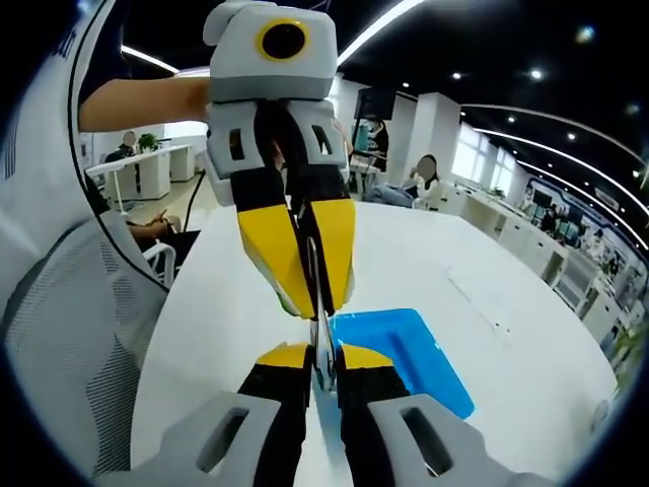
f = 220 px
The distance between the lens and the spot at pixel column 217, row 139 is 0.09m.
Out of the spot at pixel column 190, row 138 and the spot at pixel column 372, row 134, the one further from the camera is the spot at pixel column 190, row 138.
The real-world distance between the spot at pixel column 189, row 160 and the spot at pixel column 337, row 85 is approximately 3.30m.
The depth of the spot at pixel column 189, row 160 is 3.18m.
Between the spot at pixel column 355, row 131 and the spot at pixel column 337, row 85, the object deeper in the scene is the spot at pixel column 337, row 85.
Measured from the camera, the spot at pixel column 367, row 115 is 1.69m away.
